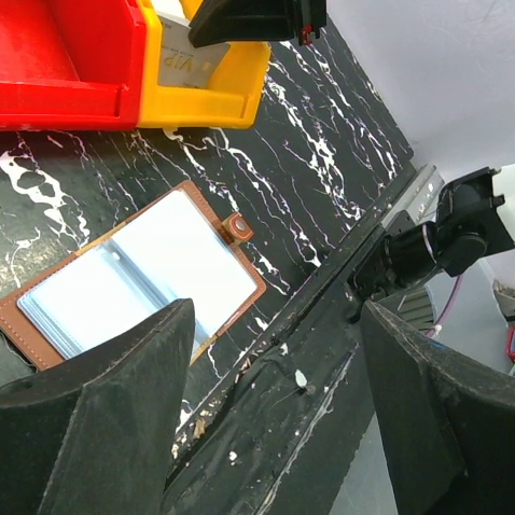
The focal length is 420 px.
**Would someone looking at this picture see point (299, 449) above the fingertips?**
No

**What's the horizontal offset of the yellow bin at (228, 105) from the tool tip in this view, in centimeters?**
Left: 4.3 centimetres

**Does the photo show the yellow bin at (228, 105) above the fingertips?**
Yes

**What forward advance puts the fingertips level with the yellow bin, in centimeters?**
Approximately 24.5 centimetres

